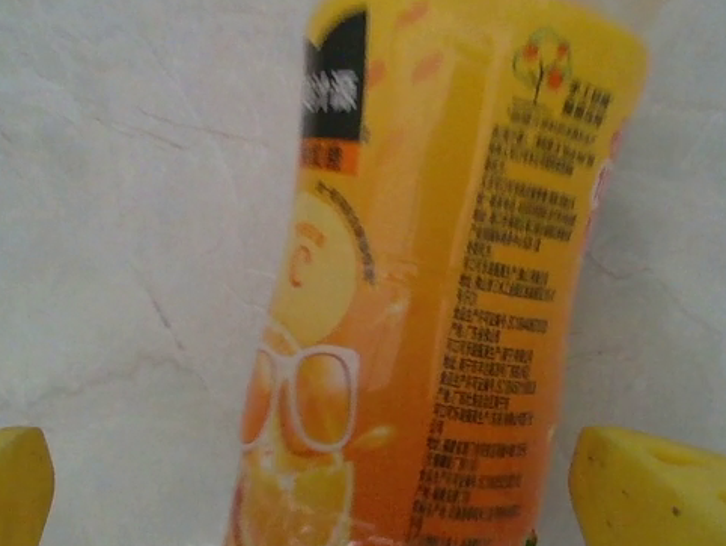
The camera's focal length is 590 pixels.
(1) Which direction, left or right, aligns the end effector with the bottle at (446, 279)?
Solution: right
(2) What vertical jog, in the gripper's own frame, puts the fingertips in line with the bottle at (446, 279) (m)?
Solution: 0.026 meters up
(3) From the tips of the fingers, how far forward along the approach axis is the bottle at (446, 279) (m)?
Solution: ~0.011 meters
